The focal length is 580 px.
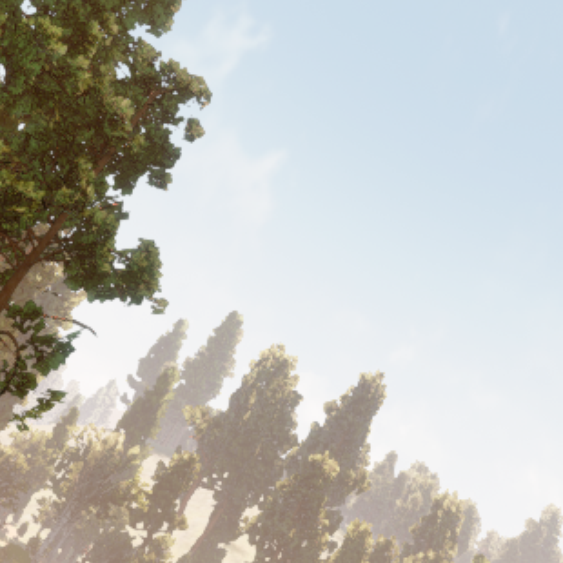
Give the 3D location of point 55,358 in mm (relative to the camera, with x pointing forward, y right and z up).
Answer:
(24321, -8815, -3093)

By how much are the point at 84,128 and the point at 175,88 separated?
5.90m

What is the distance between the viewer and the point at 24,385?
23028mm

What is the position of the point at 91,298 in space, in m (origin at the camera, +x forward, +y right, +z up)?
(28.43, -8.66, -0.82)

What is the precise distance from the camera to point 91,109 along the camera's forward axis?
93.9 ft

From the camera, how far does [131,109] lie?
2719 cm

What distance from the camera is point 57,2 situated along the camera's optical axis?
28.5 metres

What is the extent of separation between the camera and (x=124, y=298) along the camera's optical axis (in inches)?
1111

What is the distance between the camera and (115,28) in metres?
30.1

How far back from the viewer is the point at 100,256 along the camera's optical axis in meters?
24.5

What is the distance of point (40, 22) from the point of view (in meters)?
24.4

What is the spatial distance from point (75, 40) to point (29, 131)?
15.7ft

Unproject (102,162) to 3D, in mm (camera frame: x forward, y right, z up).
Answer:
(29677, -8492, 5811)

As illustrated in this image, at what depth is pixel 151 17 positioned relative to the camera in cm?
3448
